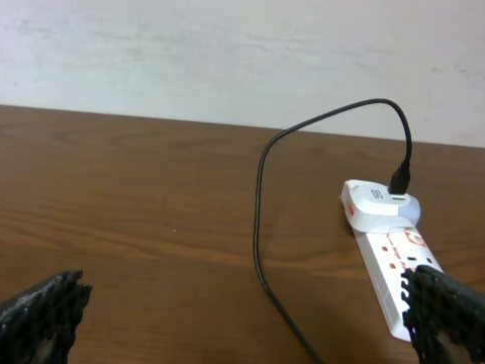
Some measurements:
What's the left-right separation from the fingertips to the white adapter at (383, 213) (inches)? Answer: Right 5.6 inches.
Compute the distance along the gripper's forward axis from the finger tips to the black plug. (in inches) Answer: Roughly 9.3 inches.
how far do the fingers have to go forward to get to the white adapter at (383, 213)
(in inches) Answer: Roughly 8.2 inches.
For the next grasp on the black plug, shift left or shift right? Answer: Right.
